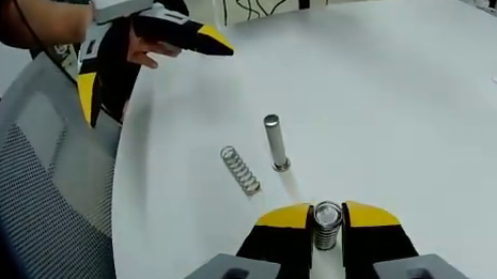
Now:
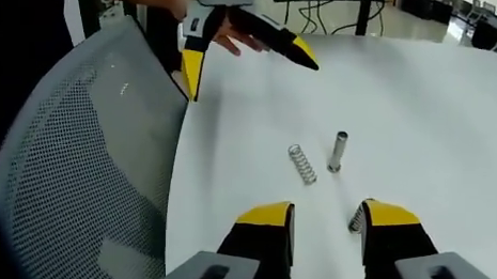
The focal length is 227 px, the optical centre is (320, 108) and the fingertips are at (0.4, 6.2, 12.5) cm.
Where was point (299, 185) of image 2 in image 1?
[242, 196]
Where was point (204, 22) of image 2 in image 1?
[100, 42]
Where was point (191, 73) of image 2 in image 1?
[84, 97]
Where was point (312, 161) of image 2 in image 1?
[251, 164]
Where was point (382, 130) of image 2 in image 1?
[338, 103]
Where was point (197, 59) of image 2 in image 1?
[90, 81]
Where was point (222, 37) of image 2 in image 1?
[139, 54]
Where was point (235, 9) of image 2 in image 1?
[136, 17]
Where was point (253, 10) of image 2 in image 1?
[154, 12]
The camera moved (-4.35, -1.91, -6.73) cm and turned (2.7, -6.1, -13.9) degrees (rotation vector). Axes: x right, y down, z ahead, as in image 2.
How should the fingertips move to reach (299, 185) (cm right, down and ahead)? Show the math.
Match in image 1: (242, 196)
Lens distortion: too large to triangulate
Estimated depth ~ 24.5 cm
Right of the camera ~ -2.3 cm
Down from the camera ~ 8.7 cm
From the fingertips = (right, down, depth) - fingertips = (-2.3, 8.7, 24.5) - (0.4, 6.2, 12.5) = (-2.7, 2.5, 12.0) cm
Between the fingers? no
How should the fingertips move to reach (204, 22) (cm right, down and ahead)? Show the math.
Match in image 1: (100, 42)
Lens distortion: too large to triangulate
Estimated depth ~ 21.1 cm
Right of the camera ~ -12.5 cm
Down from the camera ~ -9.2 cm
From the fingertips = (right, down, depth) - fingertips = (-12.5, -9.2, 21.1) - (0.4, 6.2, 12.5) = (-12.9, -15.4, 8.6) cm
Between the fingers? no
